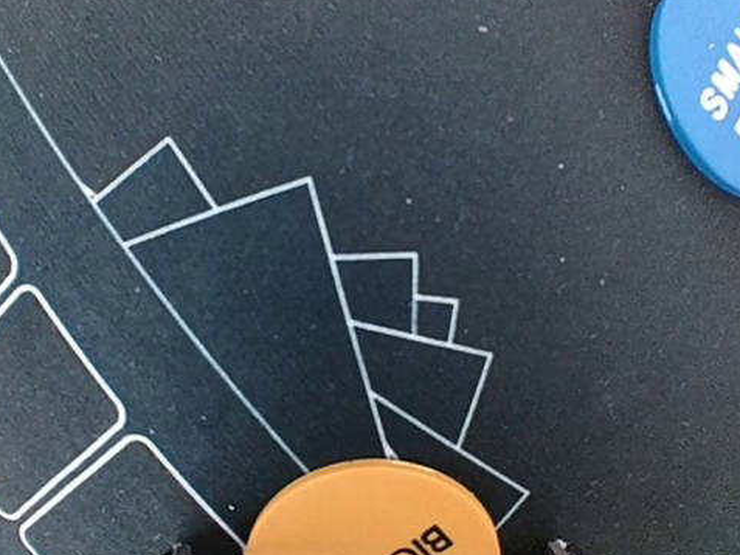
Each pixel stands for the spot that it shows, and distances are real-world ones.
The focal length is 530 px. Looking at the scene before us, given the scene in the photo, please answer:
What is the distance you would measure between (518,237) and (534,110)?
0.022 metres

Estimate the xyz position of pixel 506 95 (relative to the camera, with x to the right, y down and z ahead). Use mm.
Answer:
(23, -31, 85)

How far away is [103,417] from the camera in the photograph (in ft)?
0.285

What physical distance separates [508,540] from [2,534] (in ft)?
0.360

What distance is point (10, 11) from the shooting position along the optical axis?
0.263 ft

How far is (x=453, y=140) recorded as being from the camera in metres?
0.085

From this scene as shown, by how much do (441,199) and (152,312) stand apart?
0.053 meters

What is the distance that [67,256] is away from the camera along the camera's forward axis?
0.084 meters

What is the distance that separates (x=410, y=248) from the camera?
3.39 inches

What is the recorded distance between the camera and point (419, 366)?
8.8 cm

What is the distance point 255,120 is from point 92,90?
32 millimetres

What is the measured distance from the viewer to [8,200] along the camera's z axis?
0.273 feet

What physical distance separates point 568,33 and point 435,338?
60 mm

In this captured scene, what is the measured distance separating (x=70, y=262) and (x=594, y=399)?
0.099 metres

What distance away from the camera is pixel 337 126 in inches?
3.32

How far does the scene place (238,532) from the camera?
89 mm

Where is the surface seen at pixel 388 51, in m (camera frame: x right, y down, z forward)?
(0.003, -0.038, 0.084)

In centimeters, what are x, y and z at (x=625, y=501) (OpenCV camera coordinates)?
(5.2, 4.5, 9.1)
